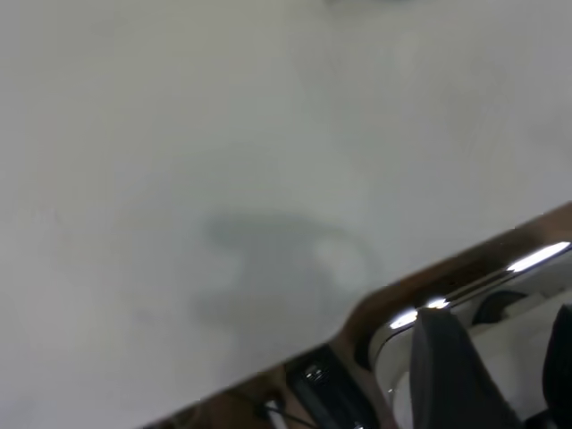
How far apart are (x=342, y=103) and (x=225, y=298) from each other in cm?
22.0

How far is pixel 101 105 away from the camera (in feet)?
1.732

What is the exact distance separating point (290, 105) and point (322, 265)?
0.518 feet

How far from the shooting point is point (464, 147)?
52.8 centimetres

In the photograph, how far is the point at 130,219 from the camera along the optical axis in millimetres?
530

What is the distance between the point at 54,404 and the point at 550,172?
524mm

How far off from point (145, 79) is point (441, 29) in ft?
0.941

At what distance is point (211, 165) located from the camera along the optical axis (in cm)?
52.9

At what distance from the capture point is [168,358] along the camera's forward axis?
532 millimetres

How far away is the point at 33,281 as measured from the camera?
0.530m

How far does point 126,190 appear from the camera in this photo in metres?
0.529

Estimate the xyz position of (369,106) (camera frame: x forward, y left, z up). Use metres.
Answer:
(0.528, -0.075, 0.110)

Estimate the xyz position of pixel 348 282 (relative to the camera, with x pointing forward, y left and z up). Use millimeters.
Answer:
(531, -54, -60)

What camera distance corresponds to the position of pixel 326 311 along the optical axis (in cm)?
53.1

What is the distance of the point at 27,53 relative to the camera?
0.527m

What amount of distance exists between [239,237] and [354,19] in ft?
0.775

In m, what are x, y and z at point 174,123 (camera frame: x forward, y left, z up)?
(0.528, 0.113, 0.094)

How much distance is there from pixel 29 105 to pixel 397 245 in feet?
1.235
